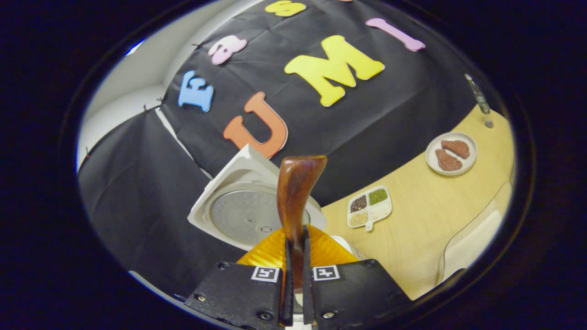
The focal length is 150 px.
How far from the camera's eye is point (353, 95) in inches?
18.73

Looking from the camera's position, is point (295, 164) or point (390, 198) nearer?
point (295, 164)

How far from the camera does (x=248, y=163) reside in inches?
5.78

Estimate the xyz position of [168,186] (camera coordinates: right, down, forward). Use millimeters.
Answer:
(-656, 108, 552)

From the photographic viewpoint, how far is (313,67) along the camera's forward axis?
1.509 ft

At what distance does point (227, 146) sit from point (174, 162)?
0.346 meters

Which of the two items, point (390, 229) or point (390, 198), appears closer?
point (390, 229)

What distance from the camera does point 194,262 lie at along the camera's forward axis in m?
0.453

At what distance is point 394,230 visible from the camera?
292 mm

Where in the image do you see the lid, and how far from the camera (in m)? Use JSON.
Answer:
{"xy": [243, 211], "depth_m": 0.196}

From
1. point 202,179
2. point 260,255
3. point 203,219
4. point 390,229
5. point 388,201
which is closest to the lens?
point 260,255

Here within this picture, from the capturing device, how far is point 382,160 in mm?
544

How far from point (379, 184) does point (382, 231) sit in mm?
236

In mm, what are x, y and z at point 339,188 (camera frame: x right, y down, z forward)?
(210, 104, 645)

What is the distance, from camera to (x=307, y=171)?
3.47 inches

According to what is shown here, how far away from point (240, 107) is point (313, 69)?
37.5cm

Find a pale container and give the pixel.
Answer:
[472, 243]

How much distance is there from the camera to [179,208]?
54.6 cm

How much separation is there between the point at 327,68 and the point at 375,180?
0.581 meters

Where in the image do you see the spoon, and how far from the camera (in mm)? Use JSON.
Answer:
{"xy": [295, 192], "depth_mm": 93}

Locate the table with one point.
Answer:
[426,229]
